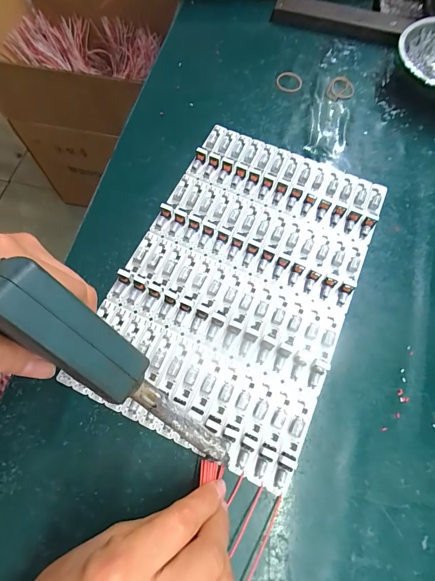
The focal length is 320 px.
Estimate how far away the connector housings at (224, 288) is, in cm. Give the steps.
Endpoints: (332, 165), (229, 468)
Physical span ≈ 28.8 cm
Apparent span = sqrt((332 - 229)^2 + (468 - 165)^2) = 320 px
Distance = focal length * physical span / apparent span = 320 * 28.8 / 320 = 28.8 cm
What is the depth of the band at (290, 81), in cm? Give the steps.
Endpoints: (275, 82), (302, 82)
Physical span ≈ 3.3 cm
Apparent span = 302 - 275 = 27 px
Distance = focal length * physical span / apparent span = 320 * 3.3 / 27 = 39.1 cm
